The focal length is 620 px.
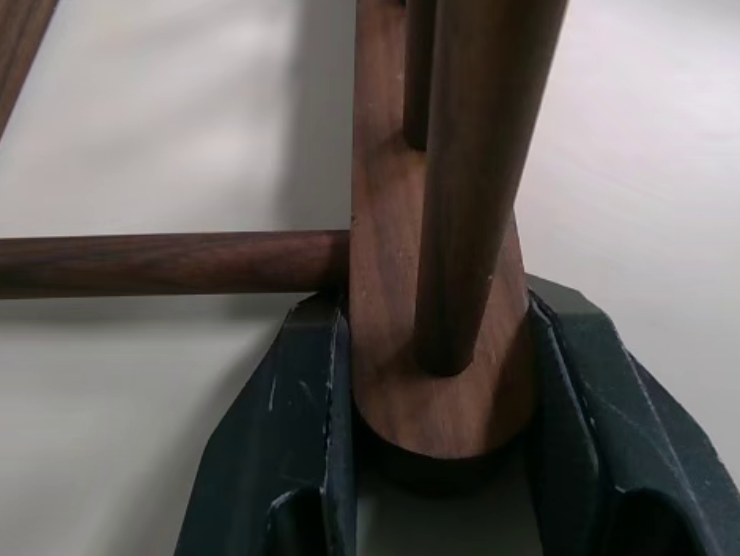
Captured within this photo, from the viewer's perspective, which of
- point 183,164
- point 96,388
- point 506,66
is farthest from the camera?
point 183,164

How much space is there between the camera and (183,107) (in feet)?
0.441

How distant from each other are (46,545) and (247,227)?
0.059 meters

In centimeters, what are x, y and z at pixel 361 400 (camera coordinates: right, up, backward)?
(-0.1, -1.5, -7.8)

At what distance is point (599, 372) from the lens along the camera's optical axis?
7.0 centimetres

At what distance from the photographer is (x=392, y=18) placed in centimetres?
11.8

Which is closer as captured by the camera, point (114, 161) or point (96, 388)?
point (96, 388)

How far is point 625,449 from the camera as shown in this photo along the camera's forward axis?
63 millimetres

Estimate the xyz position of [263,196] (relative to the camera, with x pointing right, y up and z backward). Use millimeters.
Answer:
(-21, 16, -120)

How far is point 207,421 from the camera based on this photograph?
96 mm

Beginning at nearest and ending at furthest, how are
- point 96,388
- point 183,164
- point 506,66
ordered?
point 506,66, point 96,388, point 183,164

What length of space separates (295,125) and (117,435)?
2.76 inches

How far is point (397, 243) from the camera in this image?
90mm

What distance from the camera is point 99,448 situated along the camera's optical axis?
94 millimetres

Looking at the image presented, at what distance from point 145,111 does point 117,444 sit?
0.075 metres

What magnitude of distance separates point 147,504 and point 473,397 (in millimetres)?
49

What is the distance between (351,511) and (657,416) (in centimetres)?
3.6

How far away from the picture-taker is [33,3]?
5.84 inches

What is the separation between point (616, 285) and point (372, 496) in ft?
0.178

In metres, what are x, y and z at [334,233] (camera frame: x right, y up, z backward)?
(-0.006, 0.007, -0.098)

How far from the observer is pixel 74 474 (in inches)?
3.63

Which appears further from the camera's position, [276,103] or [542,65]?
[276,103]

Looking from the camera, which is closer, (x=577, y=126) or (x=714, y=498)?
(x=714, y=498)
